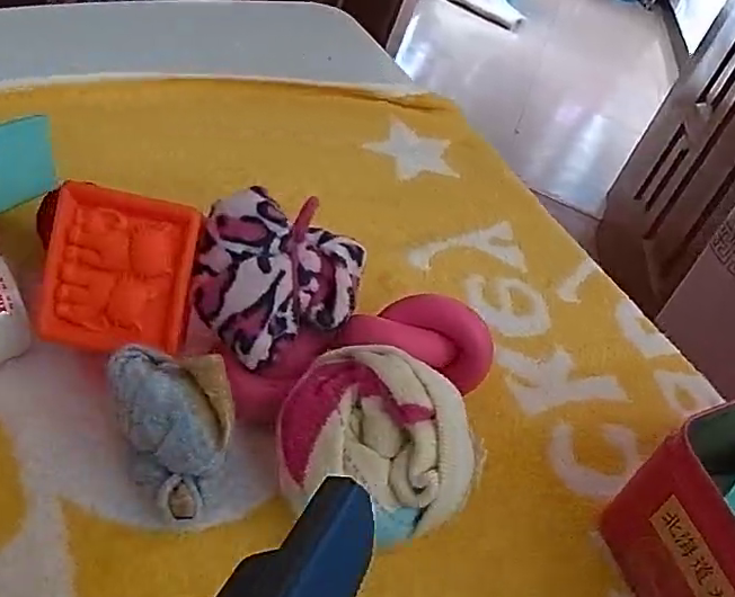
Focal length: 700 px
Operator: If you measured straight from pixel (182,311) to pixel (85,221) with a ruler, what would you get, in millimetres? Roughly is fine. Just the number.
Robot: 47
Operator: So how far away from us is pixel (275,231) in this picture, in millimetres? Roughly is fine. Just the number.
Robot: 248
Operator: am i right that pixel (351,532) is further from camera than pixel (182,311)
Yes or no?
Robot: No.
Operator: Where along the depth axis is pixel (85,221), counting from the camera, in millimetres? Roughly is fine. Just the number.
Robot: 227
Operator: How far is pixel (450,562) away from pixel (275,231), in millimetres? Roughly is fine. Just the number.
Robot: 132
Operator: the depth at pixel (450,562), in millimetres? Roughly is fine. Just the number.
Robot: 231
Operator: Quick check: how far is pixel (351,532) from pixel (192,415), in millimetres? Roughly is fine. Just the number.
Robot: 110
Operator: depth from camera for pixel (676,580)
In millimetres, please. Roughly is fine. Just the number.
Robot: 211
